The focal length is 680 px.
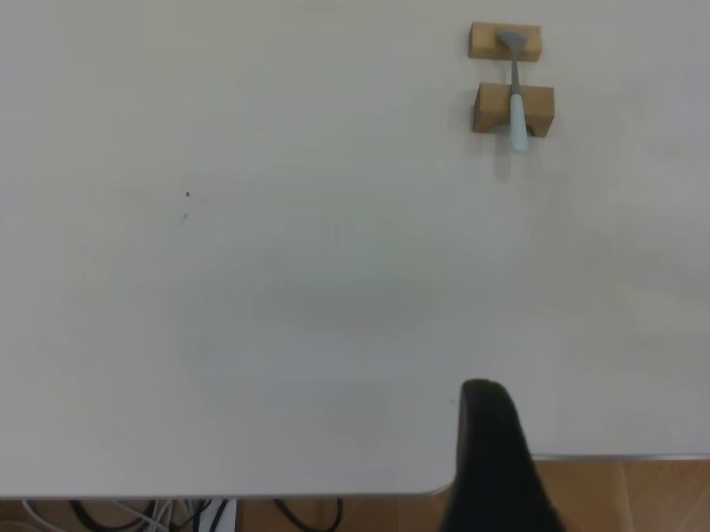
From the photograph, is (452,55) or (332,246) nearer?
(332,246)

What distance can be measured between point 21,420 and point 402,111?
376 millimetres

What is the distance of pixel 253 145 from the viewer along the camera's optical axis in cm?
56.5

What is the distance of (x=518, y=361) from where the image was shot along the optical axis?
485 mm

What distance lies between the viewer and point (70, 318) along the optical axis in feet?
1.622

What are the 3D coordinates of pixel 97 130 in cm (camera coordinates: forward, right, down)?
(56.9, -22.0, -12.0)

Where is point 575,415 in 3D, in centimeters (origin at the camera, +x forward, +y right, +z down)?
(46.9, 14.6, 9.7)

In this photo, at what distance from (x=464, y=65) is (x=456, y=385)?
0.296m

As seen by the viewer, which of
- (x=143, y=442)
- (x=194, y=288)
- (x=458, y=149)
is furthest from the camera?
(x=458, y=149)

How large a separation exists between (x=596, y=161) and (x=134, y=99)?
0.392m

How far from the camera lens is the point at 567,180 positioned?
1.821 ft

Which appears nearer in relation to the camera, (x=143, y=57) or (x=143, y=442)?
(x=143, y=442)

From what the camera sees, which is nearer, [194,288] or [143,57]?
[194,288]

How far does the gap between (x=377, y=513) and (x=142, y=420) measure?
0.877 m

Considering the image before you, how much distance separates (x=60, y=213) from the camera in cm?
53.3

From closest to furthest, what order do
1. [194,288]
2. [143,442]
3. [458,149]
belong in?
1. [143,442]
2. [194,288]
3. [458,149]

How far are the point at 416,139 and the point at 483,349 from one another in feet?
0.630

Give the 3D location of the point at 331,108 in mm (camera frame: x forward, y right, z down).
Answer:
(585, -27, -143)

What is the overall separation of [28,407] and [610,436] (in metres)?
0.395

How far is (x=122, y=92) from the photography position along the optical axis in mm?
588

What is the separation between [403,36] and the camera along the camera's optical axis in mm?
623

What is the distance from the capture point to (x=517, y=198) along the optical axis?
0.546 meters

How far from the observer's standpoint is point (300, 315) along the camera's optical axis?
1.634ft
